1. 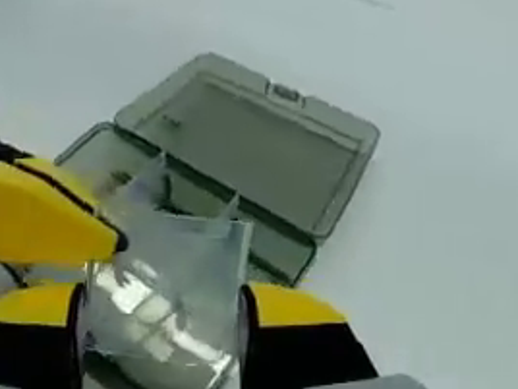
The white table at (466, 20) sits 49.2 cm from the camera.
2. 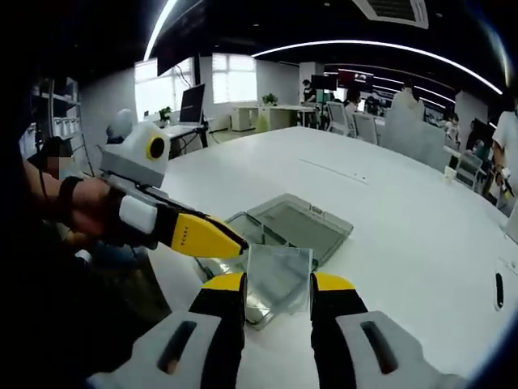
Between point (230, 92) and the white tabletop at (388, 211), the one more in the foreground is the white tabletop at (388, 211).
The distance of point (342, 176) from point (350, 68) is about 640.5 cm.
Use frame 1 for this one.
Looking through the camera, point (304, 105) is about 31.7 cm away.
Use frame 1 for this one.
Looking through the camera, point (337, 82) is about 37.9 cm away.
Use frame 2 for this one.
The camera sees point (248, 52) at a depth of 399.0 cm.
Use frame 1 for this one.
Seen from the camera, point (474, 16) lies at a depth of 50.2 cm.
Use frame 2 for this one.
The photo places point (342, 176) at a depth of 52.2 cm.
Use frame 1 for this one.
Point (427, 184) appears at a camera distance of 31.6 cm.
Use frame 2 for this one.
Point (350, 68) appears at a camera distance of 428.1 cm.
